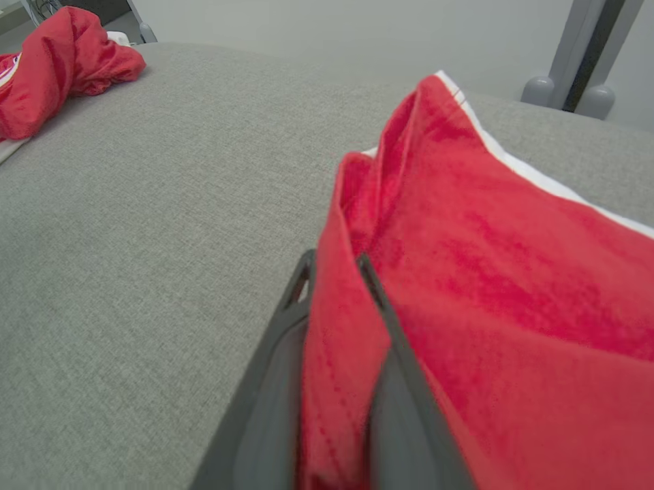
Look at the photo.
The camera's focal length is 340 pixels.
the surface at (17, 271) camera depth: 0.21 m
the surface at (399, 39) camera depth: 0.53 m
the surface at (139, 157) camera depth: 0.26 m
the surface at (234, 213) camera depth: 0.20 m
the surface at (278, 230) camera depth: 0.19 m
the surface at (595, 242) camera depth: 0.14 m
